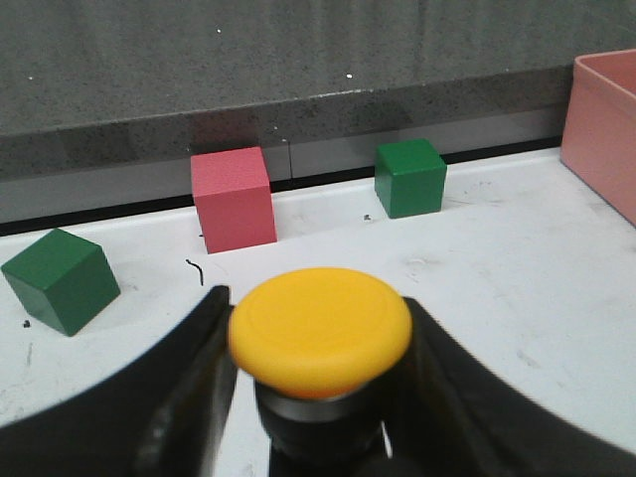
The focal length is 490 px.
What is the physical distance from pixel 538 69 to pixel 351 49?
177 millimetres

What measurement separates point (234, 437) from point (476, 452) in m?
0.248

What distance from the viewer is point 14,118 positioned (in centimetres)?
40.1

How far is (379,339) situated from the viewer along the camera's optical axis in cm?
9.2

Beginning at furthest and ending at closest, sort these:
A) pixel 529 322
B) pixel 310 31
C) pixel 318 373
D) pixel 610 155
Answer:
pixel 310 31 > pixel 610 155 > pixel 529 322 > pixel 318 373

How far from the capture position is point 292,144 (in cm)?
44.2

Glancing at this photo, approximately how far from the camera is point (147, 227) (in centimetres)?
43.7

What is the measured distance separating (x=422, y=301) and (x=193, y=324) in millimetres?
285

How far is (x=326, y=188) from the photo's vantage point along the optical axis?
0.472 metres

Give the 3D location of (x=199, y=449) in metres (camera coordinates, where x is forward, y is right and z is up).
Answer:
(0.081, -0.020, -0.039)

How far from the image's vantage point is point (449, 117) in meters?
0.460

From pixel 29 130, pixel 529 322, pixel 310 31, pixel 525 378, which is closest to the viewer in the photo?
pixel 525 378

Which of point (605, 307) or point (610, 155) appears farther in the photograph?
point (610, 155)

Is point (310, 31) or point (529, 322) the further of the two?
point (310, 31)

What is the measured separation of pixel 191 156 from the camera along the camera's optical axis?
0.429 m

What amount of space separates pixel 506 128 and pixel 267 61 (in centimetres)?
24.4

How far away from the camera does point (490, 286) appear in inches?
14.50

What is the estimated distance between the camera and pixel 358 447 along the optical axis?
0.321 feet

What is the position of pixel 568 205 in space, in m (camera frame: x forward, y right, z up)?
(0.439, 0.224, 0.010)

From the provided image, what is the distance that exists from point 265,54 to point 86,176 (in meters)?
0.207

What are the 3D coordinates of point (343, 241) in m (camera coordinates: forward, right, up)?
(0.413, 0.021, -0.022)

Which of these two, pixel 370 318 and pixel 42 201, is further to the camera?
pixel 42 201

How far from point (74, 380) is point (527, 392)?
0.287 meters
